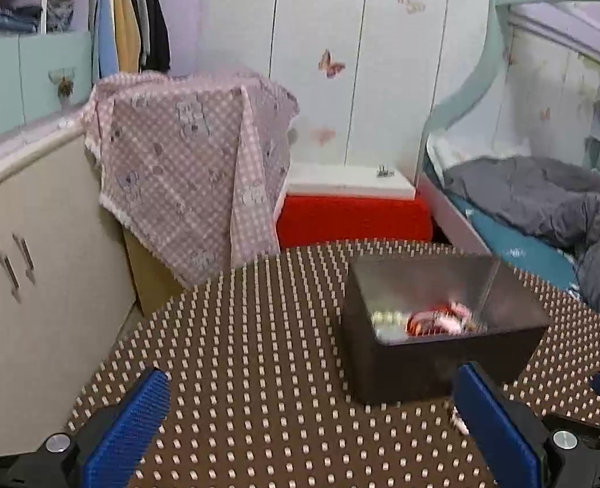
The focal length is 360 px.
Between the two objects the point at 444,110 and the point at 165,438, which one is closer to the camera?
the point at 165,438

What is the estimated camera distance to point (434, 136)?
1.608 meters

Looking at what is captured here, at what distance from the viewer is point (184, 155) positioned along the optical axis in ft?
3.098

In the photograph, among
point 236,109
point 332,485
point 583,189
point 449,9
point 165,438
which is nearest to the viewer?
point 332,485

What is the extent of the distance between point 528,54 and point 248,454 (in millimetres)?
2056

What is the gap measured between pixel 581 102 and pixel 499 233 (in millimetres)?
1301

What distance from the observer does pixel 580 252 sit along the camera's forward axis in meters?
0.945

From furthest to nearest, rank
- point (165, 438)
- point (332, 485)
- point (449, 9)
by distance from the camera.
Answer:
point (449, 9) → point (165, 438) → point (332, 485)

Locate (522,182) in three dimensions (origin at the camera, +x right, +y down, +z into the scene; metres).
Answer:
(0.926, -0.271, 1.267)

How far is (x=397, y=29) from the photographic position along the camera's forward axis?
4.586 feet

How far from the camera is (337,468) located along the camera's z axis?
0.186m

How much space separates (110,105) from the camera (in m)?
0.862

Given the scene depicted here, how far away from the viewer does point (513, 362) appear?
0.730 feet

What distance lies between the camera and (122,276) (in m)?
1.129

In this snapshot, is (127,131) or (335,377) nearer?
(335,377)

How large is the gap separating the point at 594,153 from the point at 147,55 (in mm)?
2455

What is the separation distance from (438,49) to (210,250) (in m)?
1.377

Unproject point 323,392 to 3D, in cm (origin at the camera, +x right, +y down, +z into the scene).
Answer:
(1.6, 10.6, 23.9)

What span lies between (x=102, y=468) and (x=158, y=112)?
990 mm

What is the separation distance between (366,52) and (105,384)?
1642mm

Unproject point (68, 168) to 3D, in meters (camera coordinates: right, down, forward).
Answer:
(-0.598, -0.203, 0.768)

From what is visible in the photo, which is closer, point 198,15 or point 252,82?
point 252,82

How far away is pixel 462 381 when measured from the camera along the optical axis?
0.331ft
